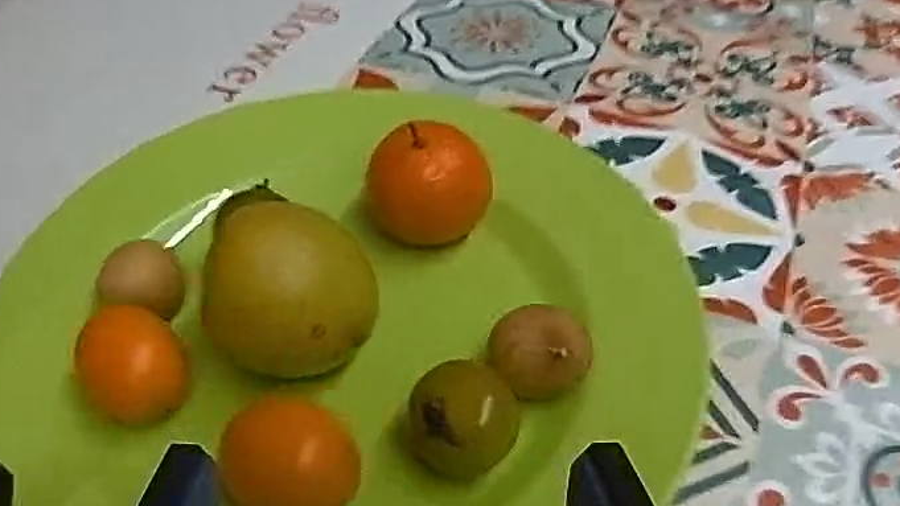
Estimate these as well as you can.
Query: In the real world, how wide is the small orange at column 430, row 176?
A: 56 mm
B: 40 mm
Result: B: 40 mm
